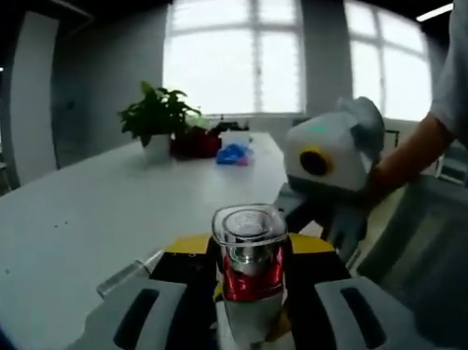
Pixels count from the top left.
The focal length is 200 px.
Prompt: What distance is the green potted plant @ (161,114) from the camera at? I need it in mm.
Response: 853 millimeters

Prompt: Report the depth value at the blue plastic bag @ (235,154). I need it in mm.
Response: 779 millimeters

